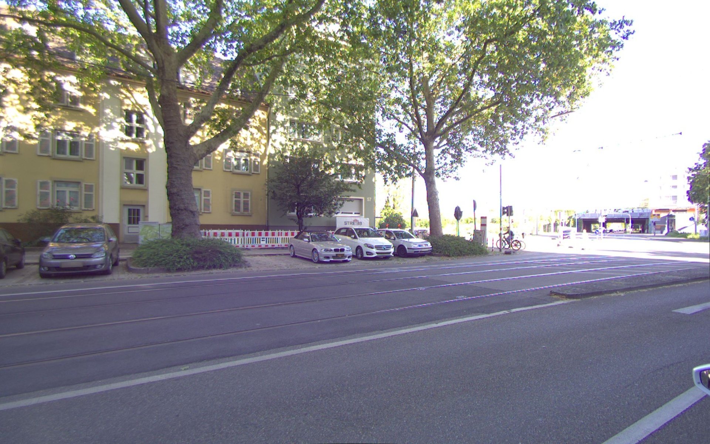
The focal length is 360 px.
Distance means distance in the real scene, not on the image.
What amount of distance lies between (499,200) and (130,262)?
69.2ft

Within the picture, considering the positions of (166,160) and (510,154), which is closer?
(166,160)

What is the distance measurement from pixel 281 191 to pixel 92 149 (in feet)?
38.9

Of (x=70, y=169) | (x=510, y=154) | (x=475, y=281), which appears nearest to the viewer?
(x=475, y=281)

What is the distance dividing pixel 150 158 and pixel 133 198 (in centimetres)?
265

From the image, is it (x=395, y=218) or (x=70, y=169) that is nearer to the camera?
(x=70, y=169)

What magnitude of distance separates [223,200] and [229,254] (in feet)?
45.4

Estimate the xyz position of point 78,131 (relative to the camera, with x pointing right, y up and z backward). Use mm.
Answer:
(-16704, 5361, -21814)

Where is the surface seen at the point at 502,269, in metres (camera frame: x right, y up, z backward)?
(4.83, -1.42, -12.13)

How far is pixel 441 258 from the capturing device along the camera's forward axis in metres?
17.1

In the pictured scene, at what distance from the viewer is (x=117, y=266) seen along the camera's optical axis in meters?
12.9

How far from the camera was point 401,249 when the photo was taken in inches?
755

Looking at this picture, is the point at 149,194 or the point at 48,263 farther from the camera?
the point at 149,194

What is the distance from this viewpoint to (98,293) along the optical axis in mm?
7440

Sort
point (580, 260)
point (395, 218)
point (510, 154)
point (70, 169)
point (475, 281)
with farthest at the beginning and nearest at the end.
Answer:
1. point (395, 218)
2. point (510, 154)
3. point (70, 169)
4. point (580, 260)
5. point (475, 281)

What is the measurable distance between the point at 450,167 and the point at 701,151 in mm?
40710

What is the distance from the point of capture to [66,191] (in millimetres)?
21652

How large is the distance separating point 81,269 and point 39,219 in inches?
447

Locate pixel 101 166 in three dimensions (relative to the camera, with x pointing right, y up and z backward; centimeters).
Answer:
(-1566, 343, -2228)

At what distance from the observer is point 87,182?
72.1ft

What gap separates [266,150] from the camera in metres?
28.0

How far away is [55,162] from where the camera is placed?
21.2 metres

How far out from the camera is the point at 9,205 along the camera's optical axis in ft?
66.0
